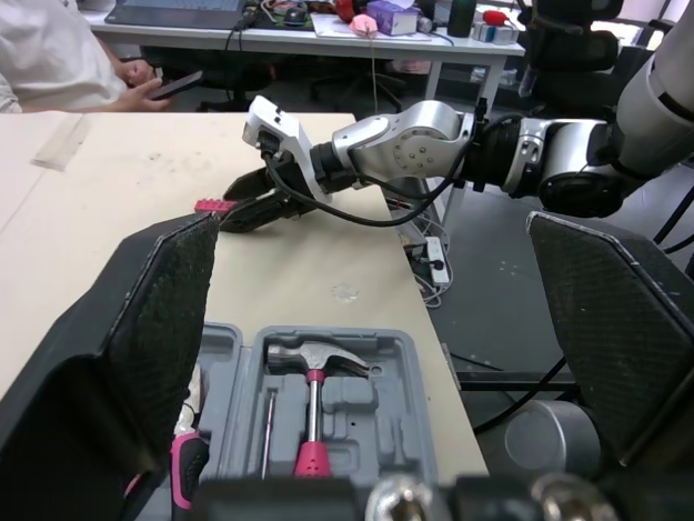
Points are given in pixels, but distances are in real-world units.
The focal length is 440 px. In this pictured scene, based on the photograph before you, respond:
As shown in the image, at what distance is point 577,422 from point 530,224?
36.7 cm

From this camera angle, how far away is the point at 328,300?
0.39m

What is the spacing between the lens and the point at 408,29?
1.11 m

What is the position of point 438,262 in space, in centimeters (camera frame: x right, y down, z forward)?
(26.7, 0.6, 128.4)

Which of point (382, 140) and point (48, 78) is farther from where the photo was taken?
point (48, 78)

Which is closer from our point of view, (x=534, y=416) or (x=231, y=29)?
(x=534, y=416)

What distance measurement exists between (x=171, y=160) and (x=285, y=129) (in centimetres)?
23.9

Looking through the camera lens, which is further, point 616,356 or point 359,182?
point 359,182

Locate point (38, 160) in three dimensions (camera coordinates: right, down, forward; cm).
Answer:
(-39.1, -12.6, 55.0)

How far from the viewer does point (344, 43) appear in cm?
108.0

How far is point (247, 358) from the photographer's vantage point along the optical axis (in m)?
0.29

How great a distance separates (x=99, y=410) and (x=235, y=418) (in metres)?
0.21

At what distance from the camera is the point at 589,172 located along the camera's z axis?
337 millimetres

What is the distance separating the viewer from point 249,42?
106.6cm

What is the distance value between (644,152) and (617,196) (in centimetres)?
4.3

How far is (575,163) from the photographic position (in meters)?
0.34

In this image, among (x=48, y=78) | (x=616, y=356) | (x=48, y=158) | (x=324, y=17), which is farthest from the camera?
(x=324, y=17)

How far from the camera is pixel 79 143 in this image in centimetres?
60.2

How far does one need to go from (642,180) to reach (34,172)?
63.6 centimetres

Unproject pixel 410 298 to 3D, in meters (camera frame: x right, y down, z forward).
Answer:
(0.056, 0.034, 0.390)

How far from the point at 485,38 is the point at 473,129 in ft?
2.99

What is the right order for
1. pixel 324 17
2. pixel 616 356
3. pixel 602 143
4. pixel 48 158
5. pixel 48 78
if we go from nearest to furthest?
pixel 616 356 → pixel 602 143 → pixel 48 158 → pixel 48 78 → pixel 324 17

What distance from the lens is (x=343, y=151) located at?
0.41m
